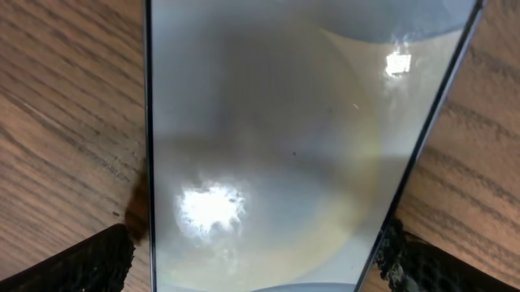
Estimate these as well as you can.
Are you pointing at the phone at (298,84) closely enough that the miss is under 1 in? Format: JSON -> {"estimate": false}
